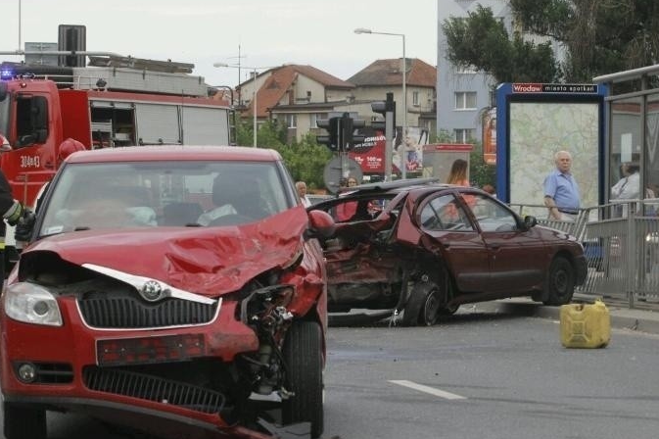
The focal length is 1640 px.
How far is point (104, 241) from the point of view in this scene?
882cm

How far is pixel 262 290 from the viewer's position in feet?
28.0

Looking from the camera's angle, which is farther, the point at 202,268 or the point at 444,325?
the point at 444,325

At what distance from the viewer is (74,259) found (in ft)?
27.9

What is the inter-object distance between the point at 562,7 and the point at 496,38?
3462mm

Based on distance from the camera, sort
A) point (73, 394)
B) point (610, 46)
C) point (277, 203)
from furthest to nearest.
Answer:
point (610, 46) > point (277, 203) > point (73, 394)

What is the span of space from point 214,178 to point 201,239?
118 cm

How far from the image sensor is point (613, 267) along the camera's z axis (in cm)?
1988

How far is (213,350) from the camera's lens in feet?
27.0

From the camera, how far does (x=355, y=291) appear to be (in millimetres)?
17676

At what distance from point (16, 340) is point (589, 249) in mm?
13249

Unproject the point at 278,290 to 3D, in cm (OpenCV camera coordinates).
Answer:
(-27, 37, 864)

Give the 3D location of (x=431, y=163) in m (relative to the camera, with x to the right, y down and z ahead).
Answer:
(2.64, -1.46, 42.45)

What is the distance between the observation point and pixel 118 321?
27.3 ft

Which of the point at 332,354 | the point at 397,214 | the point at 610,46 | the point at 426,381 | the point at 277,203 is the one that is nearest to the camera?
the point at 277,203

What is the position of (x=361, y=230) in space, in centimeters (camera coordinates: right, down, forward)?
(35, 12, 1770)

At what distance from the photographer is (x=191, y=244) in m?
8.81

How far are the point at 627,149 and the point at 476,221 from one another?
4.23 metres

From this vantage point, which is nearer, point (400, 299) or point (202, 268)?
point (202, 268)

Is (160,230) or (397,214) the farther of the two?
(397,214)

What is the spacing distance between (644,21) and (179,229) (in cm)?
4132

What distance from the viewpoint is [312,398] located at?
870cm

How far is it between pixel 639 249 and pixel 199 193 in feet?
33.3
